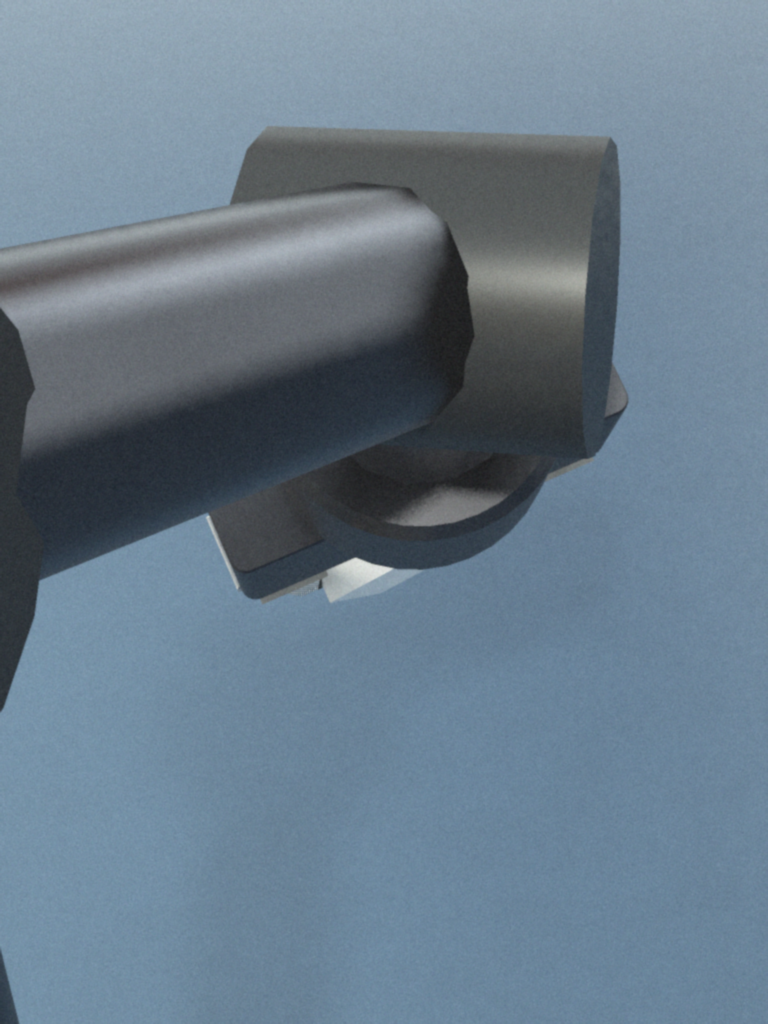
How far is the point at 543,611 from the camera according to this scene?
108.2 cm

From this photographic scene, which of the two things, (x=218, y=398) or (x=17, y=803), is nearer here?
(x=218, y=398)

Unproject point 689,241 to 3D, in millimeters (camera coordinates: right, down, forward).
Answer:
(281, -249, 1610)

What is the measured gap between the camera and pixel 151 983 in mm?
820

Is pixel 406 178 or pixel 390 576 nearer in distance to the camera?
pixel 406 178

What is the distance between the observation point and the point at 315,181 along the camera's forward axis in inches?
12.54

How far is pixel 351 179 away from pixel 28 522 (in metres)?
0.118

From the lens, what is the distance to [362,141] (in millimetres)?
327

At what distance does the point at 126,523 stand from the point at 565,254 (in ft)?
0.329

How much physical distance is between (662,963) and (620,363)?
2.169ft

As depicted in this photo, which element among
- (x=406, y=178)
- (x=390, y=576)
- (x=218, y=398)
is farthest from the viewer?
(x=390, y=576)

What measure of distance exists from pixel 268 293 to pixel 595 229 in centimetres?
7.3

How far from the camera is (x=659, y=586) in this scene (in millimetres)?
1102

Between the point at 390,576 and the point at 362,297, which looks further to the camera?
the point at 390,576

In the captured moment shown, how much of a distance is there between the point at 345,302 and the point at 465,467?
0.125 meters

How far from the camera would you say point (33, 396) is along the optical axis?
0.224m

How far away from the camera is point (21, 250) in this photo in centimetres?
24.8

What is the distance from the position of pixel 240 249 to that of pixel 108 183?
160.0 cm

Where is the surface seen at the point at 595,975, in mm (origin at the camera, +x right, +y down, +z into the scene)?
(98, 216, 813)

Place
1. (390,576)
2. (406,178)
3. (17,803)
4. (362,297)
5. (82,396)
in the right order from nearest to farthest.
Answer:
(82,396)
(362,297)
(406,178)
(390,576)
(17,803)

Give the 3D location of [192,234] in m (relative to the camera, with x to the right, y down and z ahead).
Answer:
(-0.029, -0.042, 0.266)

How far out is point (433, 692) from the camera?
1013mm

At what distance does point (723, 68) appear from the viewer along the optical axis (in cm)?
209.2
